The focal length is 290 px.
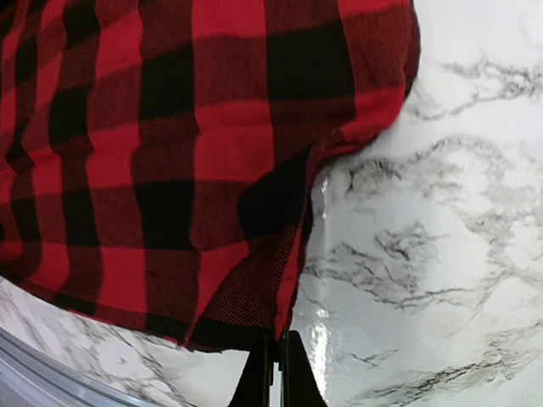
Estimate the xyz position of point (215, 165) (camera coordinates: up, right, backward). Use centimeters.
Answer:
(1.7, -2.3, -13.6)

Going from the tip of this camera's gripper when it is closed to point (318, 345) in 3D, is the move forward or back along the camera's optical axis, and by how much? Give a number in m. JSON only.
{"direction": "forward", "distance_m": 0.045}

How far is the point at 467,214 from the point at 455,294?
4.0 cm

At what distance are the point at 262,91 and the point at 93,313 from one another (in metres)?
0.17

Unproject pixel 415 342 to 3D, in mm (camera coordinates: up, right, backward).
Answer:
(-73, 78, -125)

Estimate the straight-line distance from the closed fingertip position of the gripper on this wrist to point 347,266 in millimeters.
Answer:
58

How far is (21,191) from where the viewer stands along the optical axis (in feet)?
0.61

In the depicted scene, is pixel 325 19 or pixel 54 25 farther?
pixel 54 25

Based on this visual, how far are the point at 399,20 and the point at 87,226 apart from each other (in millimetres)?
209

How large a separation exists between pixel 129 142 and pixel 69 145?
0.06m

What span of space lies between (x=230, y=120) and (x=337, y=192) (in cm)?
6.0

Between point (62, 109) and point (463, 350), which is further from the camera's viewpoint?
point (62, 109)

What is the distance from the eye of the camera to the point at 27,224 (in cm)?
18.8

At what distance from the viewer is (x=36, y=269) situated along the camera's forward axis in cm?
18.7

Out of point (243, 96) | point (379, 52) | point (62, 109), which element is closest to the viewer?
point (379, 52)

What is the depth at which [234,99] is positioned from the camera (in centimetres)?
12.9

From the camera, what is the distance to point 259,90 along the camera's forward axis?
0.13 meters

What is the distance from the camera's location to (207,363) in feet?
0.52

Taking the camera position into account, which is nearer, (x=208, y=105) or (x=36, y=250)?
(x=208, y=105)

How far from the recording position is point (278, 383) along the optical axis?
0.472 ft

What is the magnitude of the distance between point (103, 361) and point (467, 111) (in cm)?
29.1

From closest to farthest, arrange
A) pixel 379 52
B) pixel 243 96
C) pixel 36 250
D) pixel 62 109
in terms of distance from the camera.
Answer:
pixel 379 52
pixel 243 96
pixel 62 109
pixel 36 250

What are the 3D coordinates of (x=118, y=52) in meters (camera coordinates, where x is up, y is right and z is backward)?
(0.093, -0.091, -0.150)

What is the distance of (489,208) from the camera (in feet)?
0.37

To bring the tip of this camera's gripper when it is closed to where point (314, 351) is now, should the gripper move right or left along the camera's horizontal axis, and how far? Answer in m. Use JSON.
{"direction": "right", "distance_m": 0.025}

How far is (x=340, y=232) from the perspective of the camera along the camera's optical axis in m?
0.13

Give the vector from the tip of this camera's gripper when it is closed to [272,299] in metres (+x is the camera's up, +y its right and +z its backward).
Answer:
(0.013, 0.002, -0.019)
